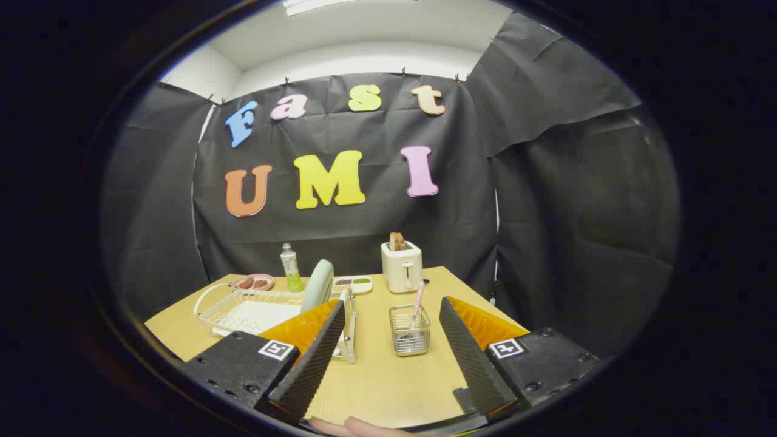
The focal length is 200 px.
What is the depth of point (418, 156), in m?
0.938
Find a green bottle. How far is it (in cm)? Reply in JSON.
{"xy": [290, 267], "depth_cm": 63.4}
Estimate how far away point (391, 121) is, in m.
0.948
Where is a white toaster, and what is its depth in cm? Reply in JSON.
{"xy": [402, 266], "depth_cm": 60.4}
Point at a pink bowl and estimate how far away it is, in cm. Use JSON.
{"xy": [253, 282], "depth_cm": 64.7}
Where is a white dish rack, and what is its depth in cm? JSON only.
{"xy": [243, 309], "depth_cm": 40.5}
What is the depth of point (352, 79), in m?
0.896
